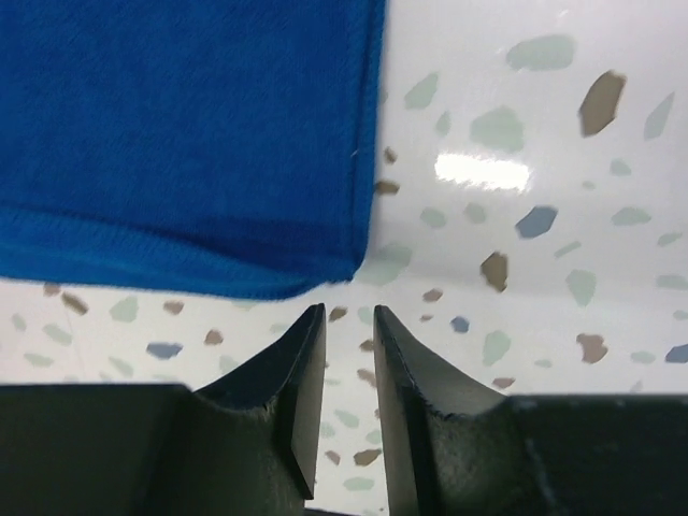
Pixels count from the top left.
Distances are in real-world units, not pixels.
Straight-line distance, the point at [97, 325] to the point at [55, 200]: 0.07 meters.
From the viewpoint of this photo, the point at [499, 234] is 0.17 meters away.
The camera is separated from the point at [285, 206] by 0.16 meters.
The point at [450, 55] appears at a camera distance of 0.14 meters.
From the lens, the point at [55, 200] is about 0.17 meters away.
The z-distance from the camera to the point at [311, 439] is 0.11 meters.
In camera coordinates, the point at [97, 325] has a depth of 0.21 meters.
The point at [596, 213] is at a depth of 0.16 meters.
